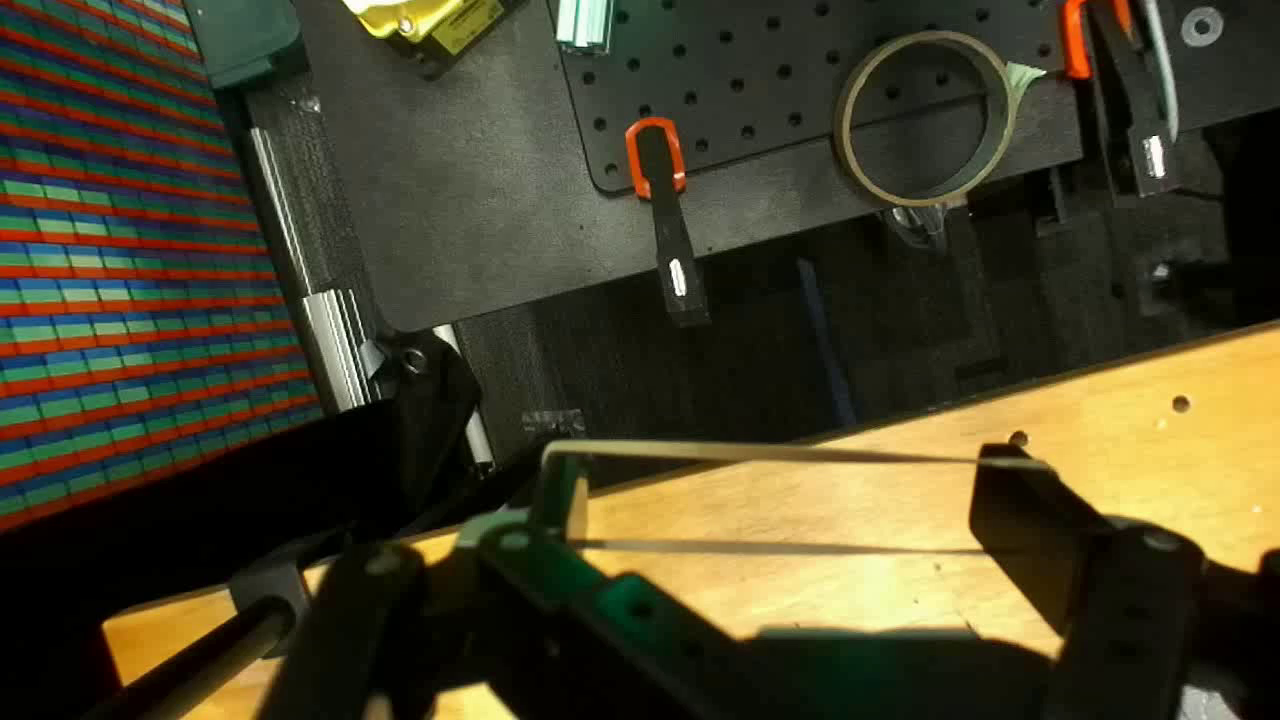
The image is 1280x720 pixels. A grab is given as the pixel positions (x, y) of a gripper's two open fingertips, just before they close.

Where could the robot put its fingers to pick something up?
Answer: [[637, 228], [706, 214]]

